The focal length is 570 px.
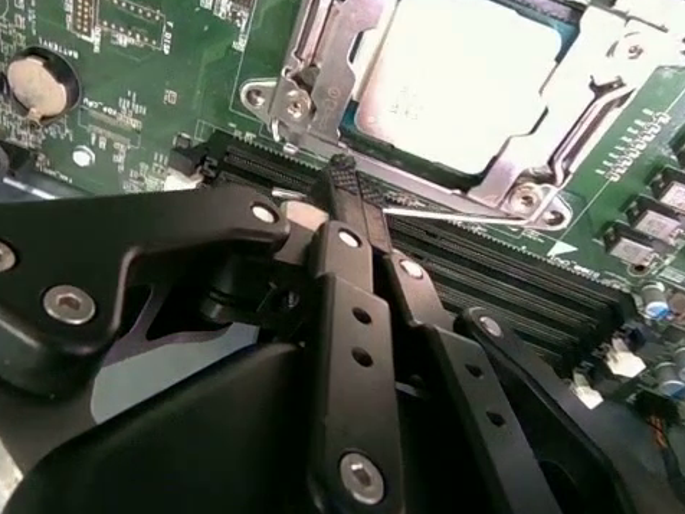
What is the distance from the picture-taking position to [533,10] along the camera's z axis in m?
0.130

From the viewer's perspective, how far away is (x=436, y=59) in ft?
0.457

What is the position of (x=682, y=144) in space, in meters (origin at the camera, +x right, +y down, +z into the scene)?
(0.087, -0.029, 0.151)

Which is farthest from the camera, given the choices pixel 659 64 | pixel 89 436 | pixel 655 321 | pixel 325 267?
pixel 655 321

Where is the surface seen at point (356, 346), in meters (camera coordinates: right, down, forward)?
(0.002, 0.013, 0.085)

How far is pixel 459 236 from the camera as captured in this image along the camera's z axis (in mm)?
182

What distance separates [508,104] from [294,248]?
70mm

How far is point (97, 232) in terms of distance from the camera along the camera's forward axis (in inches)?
3.24

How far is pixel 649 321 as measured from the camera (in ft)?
0.619

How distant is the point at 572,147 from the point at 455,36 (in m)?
0.044

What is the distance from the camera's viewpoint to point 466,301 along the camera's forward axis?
19.8 cm

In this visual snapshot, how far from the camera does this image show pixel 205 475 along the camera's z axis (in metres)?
0.062

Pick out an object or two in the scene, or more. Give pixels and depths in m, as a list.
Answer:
- motherboard socket (325,32): 0.142 m
- cpu (465,68): 0.140 m

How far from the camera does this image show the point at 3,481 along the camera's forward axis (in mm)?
61

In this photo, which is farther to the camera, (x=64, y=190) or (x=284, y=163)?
(x=64, y=190)

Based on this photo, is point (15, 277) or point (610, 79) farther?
point (610, 79)

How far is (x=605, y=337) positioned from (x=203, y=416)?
0.152 meters

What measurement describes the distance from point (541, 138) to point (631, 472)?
0.087m
